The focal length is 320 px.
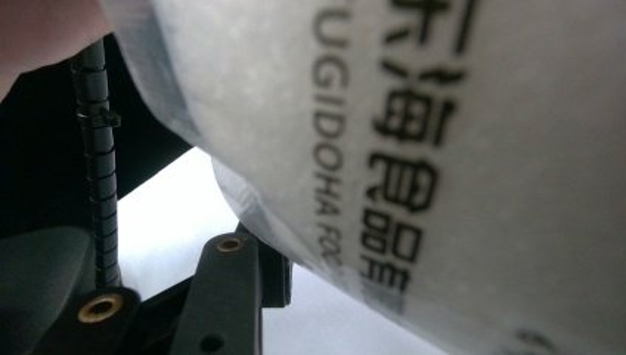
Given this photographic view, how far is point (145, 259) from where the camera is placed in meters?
0.28

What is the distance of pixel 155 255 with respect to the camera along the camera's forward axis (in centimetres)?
28.1

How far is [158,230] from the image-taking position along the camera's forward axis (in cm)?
30.1

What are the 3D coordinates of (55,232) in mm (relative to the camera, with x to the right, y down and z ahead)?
(-169, 37, 210)

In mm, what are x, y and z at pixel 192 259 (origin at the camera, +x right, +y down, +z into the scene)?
(-98, 68, 263)

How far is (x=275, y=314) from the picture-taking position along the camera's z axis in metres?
0.21

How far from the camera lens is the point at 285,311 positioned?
0.685ft

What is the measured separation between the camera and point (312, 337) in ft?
0.63

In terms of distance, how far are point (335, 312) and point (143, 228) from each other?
0.699 feet

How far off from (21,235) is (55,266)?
0.05m

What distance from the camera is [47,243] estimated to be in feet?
0.67

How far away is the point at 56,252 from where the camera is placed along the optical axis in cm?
19.6

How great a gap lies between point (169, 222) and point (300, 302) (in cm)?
16.2

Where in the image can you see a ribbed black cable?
(99,184)

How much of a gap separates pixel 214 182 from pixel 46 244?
0.14 m
